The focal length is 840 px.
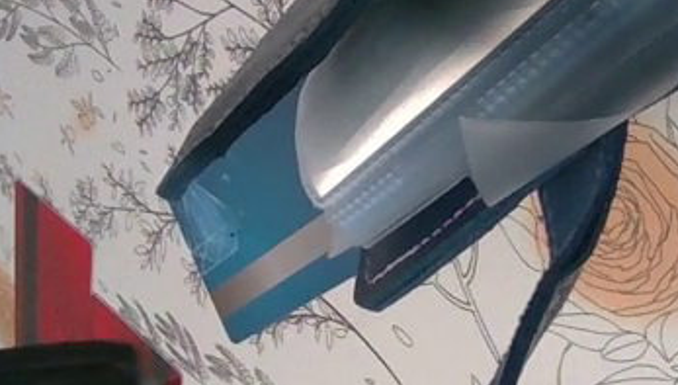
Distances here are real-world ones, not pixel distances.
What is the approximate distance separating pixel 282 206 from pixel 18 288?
0.177m

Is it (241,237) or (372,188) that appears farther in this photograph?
(241,237)

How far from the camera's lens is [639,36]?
82 millimetres

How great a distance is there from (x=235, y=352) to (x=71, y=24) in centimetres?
11.7

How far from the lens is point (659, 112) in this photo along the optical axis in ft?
0.464

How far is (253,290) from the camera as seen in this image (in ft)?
0.792

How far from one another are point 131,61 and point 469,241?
0.172 meters

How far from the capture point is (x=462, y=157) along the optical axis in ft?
0.339

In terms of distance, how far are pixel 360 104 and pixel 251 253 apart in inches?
5.41

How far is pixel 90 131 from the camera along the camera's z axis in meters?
0.288

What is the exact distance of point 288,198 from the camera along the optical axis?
0.724 ft

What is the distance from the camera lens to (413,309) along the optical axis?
19.8cm

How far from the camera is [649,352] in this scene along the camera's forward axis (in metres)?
0.154

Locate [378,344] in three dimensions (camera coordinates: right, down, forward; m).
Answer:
(0.010, 0.037, 0.210)

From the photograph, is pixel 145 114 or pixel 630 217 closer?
pixel 630 217

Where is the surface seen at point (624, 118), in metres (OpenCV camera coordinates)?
(0.032, -0.008, 0.091)

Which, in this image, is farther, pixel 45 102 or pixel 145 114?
pixel 45 102

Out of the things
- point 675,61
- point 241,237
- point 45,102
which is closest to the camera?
point 675,61

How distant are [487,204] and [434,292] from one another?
0.291 feet

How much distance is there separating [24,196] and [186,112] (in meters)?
0.117

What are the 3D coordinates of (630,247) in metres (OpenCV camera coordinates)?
(0.055, 0.010, 0.152)

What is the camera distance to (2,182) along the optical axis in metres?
0.346

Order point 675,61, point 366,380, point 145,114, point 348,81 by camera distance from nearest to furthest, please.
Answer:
point 675,61, point 348,81, point 366,380, point 145,114
